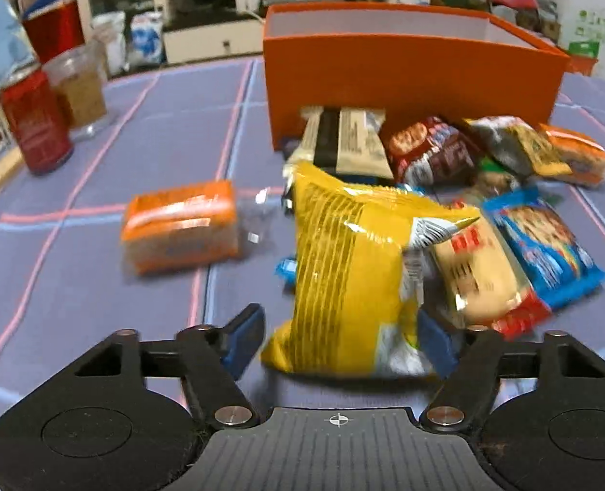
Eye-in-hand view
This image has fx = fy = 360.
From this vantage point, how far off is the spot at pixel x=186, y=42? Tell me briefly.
Estimated at 1.341 m.
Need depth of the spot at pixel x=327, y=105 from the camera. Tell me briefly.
Approximately 0.276 m.
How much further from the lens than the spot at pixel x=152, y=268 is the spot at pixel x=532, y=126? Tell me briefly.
The spot at pixel x=532, y=126 sits 0.079 m further back.
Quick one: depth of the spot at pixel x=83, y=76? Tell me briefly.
0.330 m.
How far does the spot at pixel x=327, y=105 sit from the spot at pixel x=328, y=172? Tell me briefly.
My estimate is 0.087 m.
